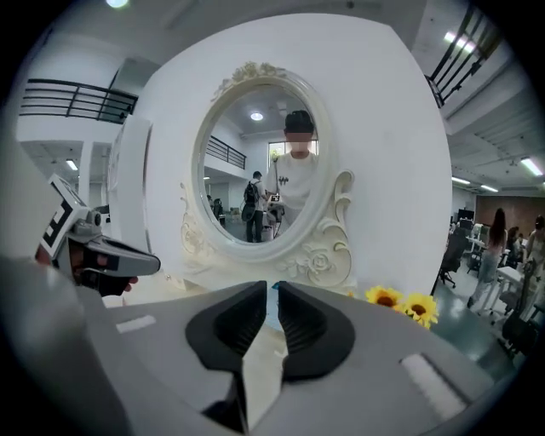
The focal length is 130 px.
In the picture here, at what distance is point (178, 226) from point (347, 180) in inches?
26.45

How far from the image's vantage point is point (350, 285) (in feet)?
0.972

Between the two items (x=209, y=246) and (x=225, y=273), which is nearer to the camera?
(x=225, y=273)

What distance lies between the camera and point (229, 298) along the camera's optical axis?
0.071 m

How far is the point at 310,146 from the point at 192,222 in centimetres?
51.1

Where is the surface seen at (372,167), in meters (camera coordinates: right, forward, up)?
(0.249, 0.263, 0.125)

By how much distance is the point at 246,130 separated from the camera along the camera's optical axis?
0.387 metres

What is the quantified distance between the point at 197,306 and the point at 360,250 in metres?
0.357

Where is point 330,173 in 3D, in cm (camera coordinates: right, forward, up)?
(13.6, 28.0, 10.4)

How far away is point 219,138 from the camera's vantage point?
42.2 cm

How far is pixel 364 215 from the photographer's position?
0.281 m

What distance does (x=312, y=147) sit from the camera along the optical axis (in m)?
0.307

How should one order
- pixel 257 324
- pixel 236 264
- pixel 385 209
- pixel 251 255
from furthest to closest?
pixel 236 264
pixel 251 255
pixel 385 209
pixel 257 324

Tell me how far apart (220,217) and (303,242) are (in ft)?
1.024

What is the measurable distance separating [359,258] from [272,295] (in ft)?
0.815

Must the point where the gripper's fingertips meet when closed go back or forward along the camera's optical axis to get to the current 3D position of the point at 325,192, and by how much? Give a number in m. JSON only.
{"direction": "forward", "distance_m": 0.183}

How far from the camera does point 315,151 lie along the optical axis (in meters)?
0.304

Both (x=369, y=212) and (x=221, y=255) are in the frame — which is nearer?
(x=369, y=212)

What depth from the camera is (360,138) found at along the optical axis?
0.262 m

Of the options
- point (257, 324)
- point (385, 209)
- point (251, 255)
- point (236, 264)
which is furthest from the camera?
point (236, 264)

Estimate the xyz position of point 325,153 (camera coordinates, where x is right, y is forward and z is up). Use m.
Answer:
(0.127, 0.279, 0.153)

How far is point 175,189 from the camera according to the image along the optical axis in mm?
500

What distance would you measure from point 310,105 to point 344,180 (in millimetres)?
219

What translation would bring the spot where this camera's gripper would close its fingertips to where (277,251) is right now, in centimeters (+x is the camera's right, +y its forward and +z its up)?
(1.8, 24.4, -4.2)

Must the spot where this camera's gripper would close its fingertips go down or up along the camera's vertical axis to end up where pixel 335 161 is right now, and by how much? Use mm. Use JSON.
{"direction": "up", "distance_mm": 186}

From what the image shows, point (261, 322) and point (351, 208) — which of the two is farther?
point (351, 208)

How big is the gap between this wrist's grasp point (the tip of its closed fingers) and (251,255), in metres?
0.288
